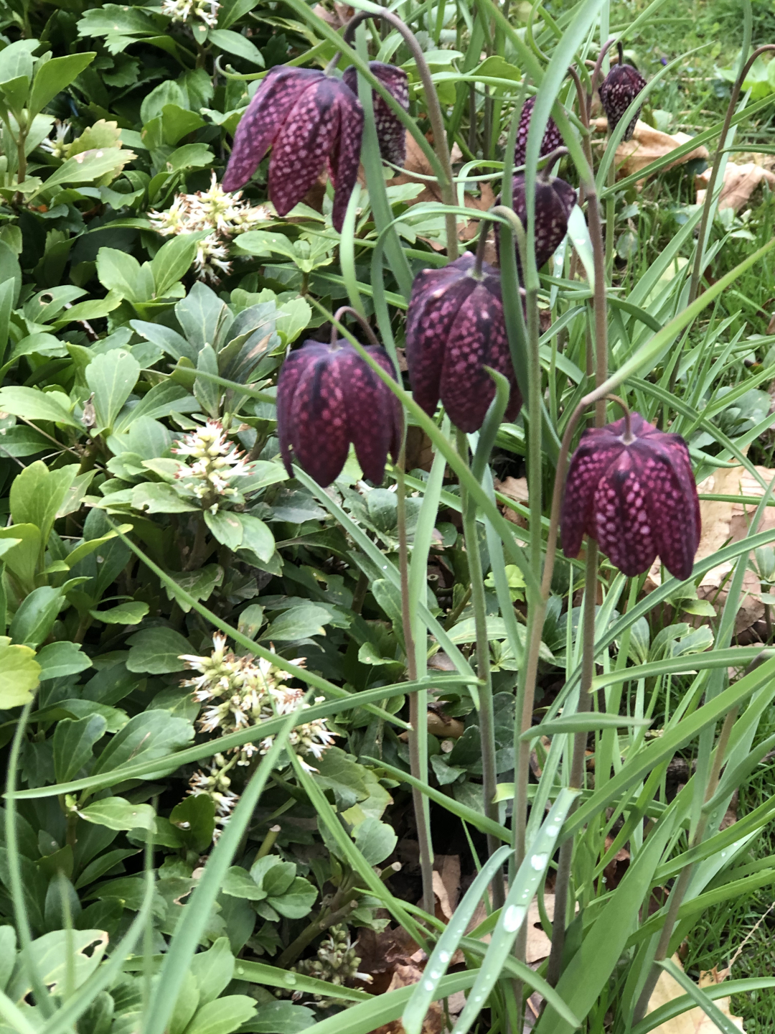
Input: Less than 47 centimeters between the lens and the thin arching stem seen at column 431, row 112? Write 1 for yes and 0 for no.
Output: 1
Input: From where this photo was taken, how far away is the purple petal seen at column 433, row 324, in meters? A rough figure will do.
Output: About 0.34 meters
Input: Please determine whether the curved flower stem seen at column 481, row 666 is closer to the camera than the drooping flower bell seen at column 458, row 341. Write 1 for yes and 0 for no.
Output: 0
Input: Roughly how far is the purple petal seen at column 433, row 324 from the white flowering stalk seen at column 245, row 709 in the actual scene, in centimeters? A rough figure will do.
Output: About 16 centimeters
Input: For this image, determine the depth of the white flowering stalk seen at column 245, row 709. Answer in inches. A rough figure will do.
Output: About 18 inches
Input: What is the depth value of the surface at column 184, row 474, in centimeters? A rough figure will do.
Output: About 47 centimeters
